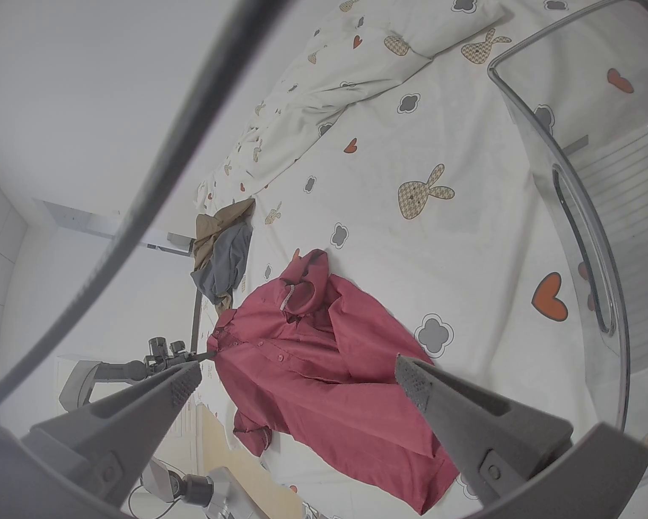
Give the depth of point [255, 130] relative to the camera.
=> Point [255, 130] sits about 83.1cm away.
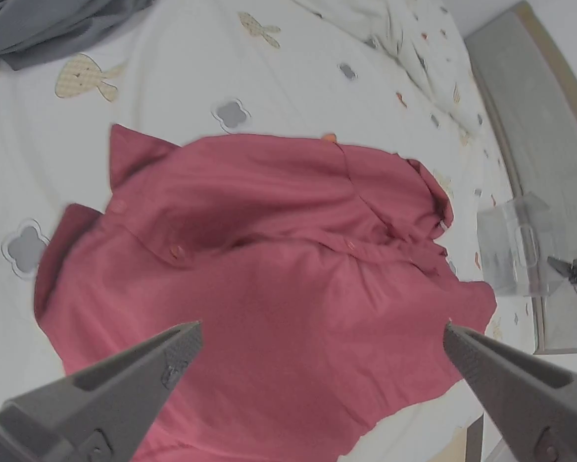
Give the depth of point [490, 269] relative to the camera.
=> Point [490, 269] sits about 48.3cm away.
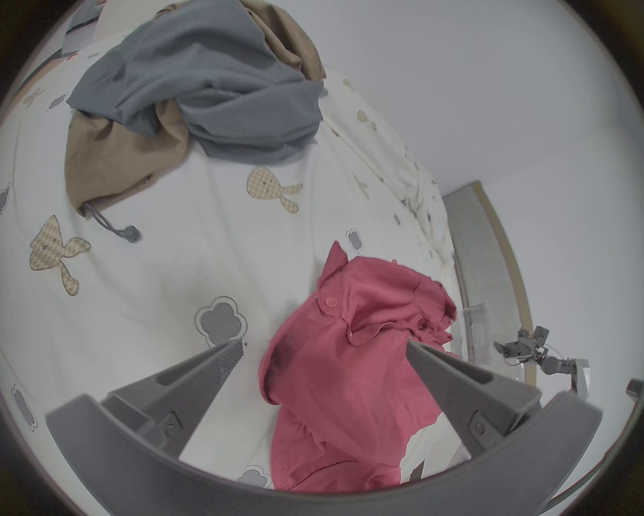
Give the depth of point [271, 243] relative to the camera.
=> Point [271, 243] sits about 19.5cm away.
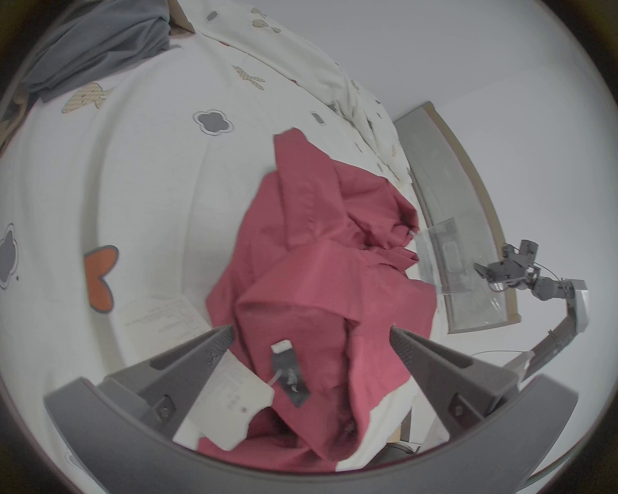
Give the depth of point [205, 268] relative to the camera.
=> Point [205, 268] sits about 11.3cm away.
